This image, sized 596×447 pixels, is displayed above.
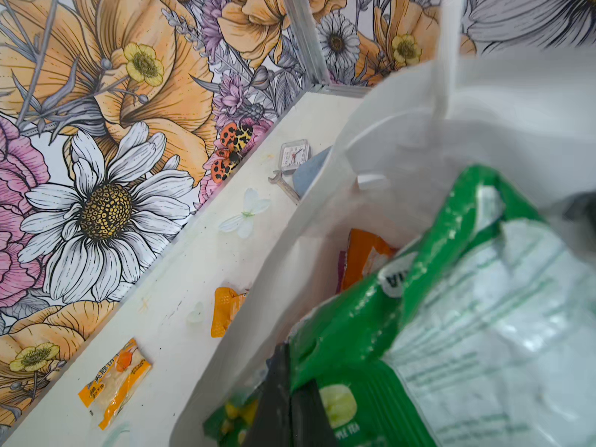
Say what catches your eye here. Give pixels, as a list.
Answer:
- green packet [445, 309]

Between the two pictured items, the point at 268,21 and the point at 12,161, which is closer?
the point at 12,161

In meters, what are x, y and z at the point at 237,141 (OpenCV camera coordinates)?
(-0.148, -0.186, 0.600)

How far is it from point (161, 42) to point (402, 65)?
1.542 feet

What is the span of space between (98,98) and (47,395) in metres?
0.509

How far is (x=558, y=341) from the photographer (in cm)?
6.5

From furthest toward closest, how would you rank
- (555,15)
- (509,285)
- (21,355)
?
(21,355) > (555,15) > (509,285)

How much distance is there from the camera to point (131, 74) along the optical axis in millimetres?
407

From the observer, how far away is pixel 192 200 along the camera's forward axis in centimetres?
57.2

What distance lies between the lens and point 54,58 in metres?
0.339

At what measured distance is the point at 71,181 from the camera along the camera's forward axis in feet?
1.324

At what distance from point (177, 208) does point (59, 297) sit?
25.5cm

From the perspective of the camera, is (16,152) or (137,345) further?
(137,345)

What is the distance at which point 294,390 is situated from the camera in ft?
0.237

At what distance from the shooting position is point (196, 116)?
1.662ft

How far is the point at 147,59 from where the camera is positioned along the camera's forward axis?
1.358 ft

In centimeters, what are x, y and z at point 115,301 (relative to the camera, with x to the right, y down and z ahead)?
(-39.3, 15.5, 53.3)

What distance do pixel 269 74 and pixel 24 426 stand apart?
0.809 meters
